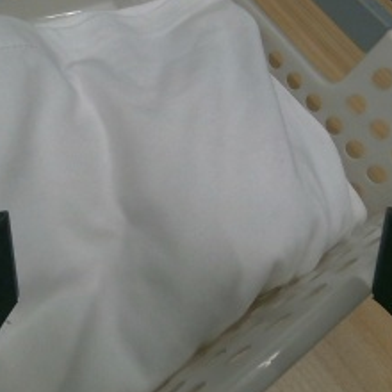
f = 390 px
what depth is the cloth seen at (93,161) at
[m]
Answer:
about 0.134 meters
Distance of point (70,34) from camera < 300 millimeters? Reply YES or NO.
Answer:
YES
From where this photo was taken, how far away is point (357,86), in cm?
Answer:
about 17.5 centimeters
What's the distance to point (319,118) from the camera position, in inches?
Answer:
about 7.6 inches
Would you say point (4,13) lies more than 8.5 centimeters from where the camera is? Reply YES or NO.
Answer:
YES
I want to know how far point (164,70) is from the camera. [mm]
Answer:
about 156 millimeters
